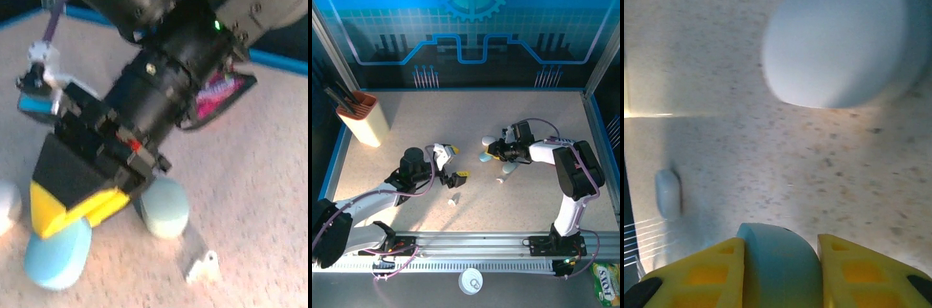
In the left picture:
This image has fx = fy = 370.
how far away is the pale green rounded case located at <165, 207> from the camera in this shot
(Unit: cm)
about 32.4 centimeters

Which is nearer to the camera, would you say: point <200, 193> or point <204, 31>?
point <204, 31>

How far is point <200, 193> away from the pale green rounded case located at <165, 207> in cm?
about 6.4 centimeters

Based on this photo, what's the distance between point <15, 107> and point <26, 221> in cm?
about 19.8 centimeters

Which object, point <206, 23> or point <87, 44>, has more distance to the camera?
point <87, 44>

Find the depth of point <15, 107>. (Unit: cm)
about 47.4 centimeters

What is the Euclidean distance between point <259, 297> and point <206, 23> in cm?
about 21.0 centimeters

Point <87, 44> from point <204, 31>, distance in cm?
about 42.4 centimeters

